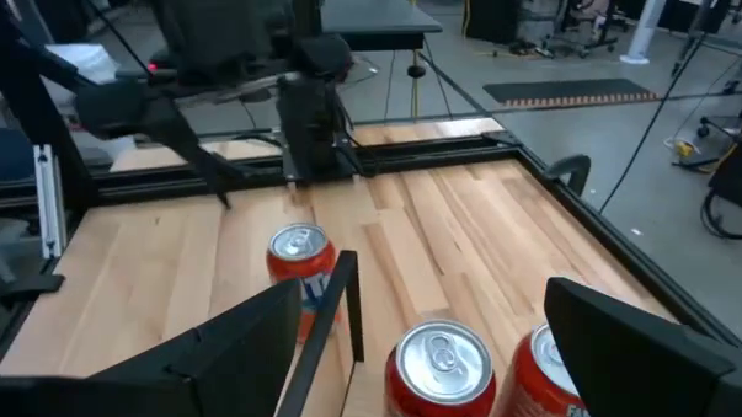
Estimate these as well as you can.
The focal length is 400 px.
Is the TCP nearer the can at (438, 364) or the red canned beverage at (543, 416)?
Of the can at (438, 364) and the red canned beverage at (543, 416), the one with less distance to the fingertips is the can.
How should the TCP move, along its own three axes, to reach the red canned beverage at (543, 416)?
Using the gripper's own axes, the move from the fingertips to the red canned beverage at (543, 416) is 7.6 cm to the right, 12.6 cm down and 7.6 cm forward.
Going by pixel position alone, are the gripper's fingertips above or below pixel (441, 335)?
In the shot, the gripper's fingertips are above pixel (441, 335).
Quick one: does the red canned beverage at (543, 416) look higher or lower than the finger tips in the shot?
The red canned beverage at (543, 416) is lower in the shot.
